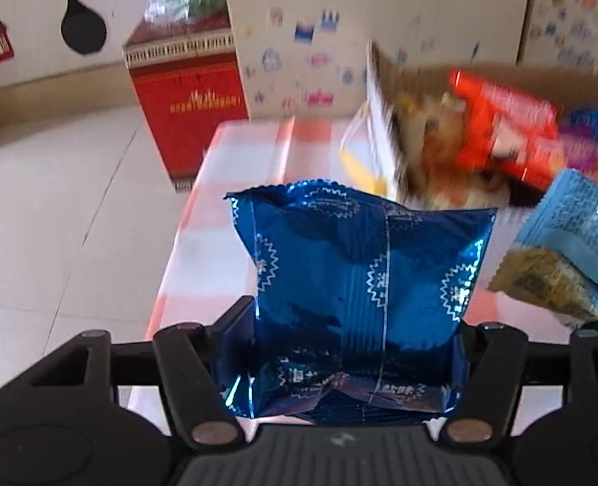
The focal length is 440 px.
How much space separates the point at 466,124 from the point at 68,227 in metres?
0.727

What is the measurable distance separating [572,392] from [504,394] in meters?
0.014

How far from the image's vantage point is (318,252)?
111 millimetres

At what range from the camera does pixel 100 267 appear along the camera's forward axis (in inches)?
26.57

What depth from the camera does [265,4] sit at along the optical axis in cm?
32.8

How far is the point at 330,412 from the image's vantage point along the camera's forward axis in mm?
111

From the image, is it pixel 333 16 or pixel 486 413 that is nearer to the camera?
pixel 486 413

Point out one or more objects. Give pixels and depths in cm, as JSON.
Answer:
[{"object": "dark blue foil packet", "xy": [363, 272], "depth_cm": 10.9}, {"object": "red carton", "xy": [185, 90], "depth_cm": 59.7}, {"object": "orange-and-white checked cloth", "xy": [231, 166], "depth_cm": 36.9}]

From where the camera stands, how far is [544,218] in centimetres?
14.8

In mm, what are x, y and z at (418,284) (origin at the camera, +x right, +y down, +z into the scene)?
(30, 11, 108)

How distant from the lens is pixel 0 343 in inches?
23.30

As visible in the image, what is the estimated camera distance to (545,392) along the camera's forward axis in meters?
0.209

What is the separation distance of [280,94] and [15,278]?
61.7 cm

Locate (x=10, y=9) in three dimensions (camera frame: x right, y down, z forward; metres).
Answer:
(-0.721, -0.532, 0.765)

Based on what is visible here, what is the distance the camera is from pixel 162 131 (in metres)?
0.654

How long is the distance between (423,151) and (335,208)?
0.576 ft

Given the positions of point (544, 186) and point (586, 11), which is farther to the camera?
point (586, 11)

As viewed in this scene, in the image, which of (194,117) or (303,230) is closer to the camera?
(303,230)
